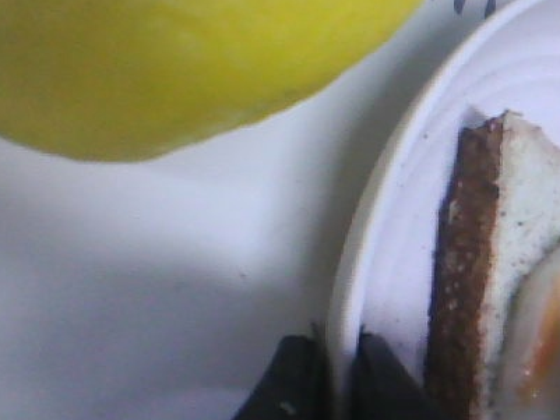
camera to the surface at x=273, y=311 distance pls
Report lengths in mm.
About 138 mm.

What's the depth to the surface at x=465, y=198 in mm?
About 154 mm.

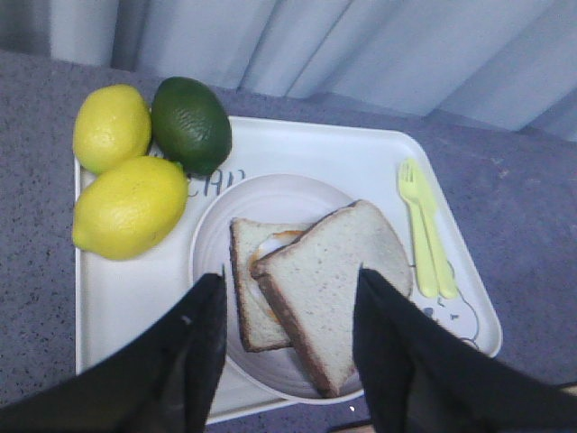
camera to the surface at x=497, y=68 distance pls
Report lengths in mm.
About 548 mm.

What's the depth to the surface at x=415, y=79 in mm?
About 549 mm.

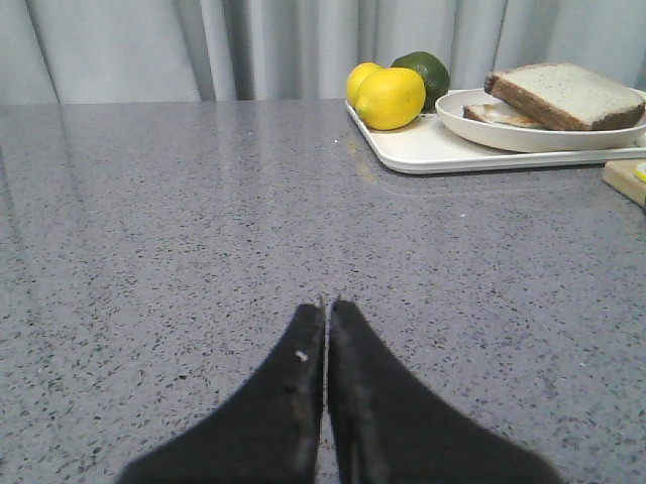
camera to the surface at x=265, y=202 distance pls
Report lengths in mm.
About 372 mm.

What's the depth to the surface at x=98, y=187 in mm?
About 410 mm.

